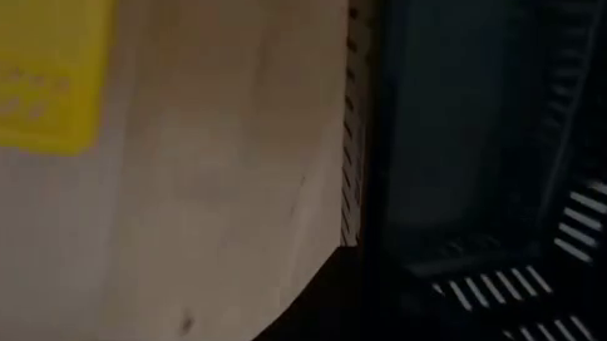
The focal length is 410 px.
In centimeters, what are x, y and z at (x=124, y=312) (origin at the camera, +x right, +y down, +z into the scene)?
(-9.2, 7.4, 20.9)

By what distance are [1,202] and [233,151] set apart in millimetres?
99

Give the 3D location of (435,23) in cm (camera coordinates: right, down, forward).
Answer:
(5.9, -6.5, 18.2)

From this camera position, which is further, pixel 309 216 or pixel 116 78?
pixel 309 216

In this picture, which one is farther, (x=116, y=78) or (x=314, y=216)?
(x=314, y=216)

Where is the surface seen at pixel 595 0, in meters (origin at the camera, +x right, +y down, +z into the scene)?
(0.141, -0.082, 0.193)

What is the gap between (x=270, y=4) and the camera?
17.8 centimetres

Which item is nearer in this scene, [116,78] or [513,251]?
[116,78]

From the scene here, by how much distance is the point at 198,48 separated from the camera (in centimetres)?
17.6

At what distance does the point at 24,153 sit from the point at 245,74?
96 millimetres

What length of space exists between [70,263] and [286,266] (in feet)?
0.349

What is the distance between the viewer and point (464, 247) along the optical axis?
21.7cm

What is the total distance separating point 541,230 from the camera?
0.220 meters

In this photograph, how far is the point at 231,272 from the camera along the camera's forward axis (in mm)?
219

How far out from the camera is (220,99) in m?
0.186

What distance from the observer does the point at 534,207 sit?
219 millimetres

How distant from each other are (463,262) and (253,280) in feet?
0.382

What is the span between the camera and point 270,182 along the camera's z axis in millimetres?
207

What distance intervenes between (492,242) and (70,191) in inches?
8.41

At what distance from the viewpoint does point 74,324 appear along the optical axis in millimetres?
203

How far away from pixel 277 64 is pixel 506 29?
0.108m
